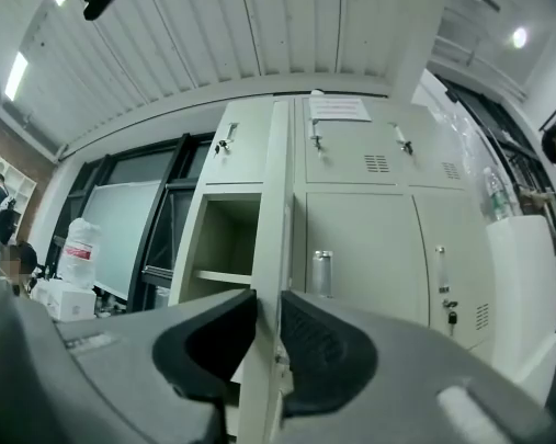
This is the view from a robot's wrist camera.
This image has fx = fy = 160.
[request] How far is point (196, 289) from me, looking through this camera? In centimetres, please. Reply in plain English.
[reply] Point (196, 289) sits 41.7 centimetres from the camera.
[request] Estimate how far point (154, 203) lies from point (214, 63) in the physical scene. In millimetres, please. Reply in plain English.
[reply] The direct distance between point (214, 63) and point (154, 203) works out to 1471 millimetres.
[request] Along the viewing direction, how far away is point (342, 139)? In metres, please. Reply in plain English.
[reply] Point (342, 139) lies at roughly 0.464 metres from the camera.
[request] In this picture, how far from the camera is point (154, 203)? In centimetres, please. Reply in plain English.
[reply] The camera is separated from point (154, 203) by 127.1 centimetres.
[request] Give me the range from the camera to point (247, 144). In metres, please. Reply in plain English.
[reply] Measured from the camera, point (247, 144) is 0.495 metres away.
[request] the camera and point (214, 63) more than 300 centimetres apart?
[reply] no
